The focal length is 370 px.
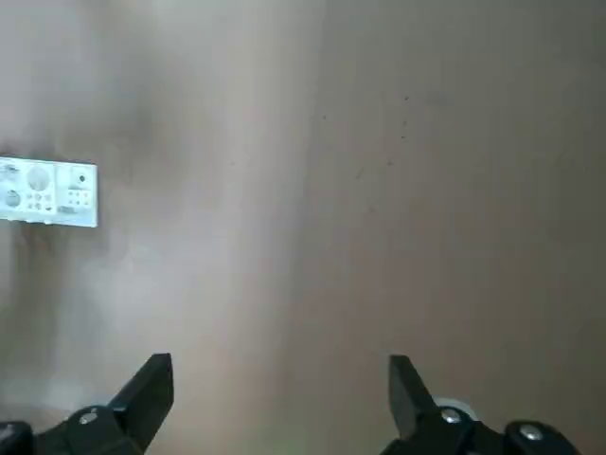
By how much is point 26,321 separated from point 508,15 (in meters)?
0.895

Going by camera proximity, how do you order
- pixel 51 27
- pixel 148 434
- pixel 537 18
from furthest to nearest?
pixel 51 27 > pixel 537 18 > pixel 148 434

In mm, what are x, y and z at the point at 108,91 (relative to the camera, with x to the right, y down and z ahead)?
(-299, -210, 556)

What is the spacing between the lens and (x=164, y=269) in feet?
1.947

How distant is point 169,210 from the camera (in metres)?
0.578

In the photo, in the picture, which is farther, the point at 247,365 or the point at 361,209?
the point at 247,365

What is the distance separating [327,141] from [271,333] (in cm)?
31.7

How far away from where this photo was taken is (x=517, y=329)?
1.876 ft

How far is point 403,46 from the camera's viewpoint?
520mm

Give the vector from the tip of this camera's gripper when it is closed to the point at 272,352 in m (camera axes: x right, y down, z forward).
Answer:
(-0.044, 0.148, 0.448)

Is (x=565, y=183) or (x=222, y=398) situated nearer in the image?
(x=565, y=183)

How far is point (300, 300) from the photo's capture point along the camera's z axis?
1.925 ft

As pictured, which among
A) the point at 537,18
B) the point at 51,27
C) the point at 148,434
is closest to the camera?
the point at 148,434

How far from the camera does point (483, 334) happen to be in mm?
576

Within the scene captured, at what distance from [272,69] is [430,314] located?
0.445m

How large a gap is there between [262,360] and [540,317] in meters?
0.446

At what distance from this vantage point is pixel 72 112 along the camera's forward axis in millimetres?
564

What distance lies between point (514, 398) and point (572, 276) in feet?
0.711

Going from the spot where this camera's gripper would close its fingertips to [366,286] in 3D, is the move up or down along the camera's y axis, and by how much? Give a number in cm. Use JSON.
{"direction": "down", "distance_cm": 3.6}

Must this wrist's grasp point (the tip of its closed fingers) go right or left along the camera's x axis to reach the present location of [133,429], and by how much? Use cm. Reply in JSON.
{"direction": "left", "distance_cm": 4.3}

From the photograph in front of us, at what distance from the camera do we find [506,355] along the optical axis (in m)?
0.579

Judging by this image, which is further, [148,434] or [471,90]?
[471,90]

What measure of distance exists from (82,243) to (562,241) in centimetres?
75.2

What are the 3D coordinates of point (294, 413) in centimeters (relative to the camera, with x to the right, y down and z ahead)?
(-1.6, 31.2, 61.8)

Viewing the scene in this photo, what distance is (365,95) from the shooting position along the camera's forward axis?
53.4 cm

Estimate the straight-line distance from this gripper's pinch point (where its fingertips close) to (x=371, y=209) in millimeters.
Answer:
426

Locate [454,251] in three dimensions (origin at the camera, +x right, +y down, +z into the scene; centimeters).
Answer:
(23.1, 3.4, 56.0)
